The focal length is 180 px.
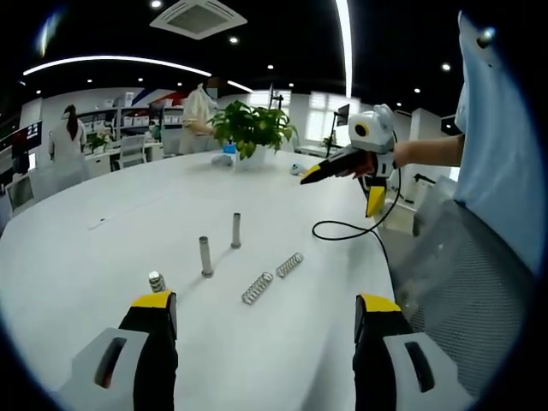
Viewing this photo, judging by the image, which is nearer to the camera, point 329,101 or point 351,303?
point 351,303

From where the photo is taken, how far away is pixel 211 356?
122 mm

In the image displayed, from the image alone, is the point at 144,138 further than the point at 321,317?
Yes

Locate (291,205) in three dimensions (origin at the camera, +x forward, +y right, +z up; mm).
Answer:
(479, 59, 19)

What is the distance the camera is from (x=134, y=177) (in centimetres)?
60.8

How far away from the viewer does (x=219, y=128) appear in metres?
0.739

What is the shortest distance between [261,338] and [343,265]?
0.592 feet

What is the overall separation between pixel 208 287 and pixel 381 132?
337mm

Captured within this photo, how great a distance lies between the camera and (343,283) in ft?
0.751

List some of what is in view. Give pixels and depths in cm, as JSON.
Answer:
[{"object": "potted plant", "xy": [253, 128], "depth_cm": 69.6}]

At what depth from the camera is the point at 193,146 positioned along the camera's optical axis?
4.487 feet

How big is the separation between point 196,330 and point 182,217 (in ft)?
0.872

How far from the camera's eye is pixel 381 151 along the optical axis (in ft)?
0.801

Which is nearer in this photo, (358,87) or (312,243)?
(312,243)

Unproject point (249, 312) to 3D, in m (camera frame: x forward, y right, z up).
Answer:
(0.178, -0.022, -0.111)

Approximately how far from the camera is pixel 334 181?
0.828 m

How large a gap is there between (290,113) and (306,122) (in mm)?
589

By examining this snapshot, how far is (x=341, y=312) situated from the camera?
182mm
